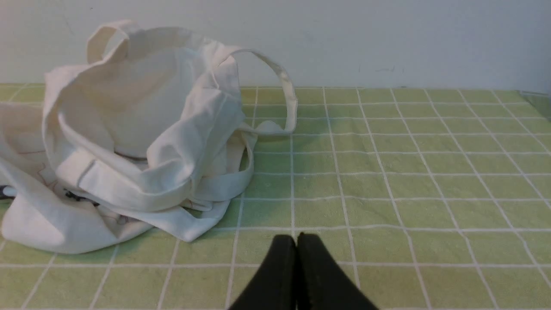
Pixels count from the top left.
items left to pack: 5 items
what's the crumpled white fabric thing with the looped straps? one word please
bag
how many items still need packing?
5 items
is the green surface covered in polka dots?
no, it has a grid of lines
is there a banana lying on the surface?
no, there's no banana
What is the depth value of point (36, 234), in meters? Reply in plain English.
I'd say 0.288m.
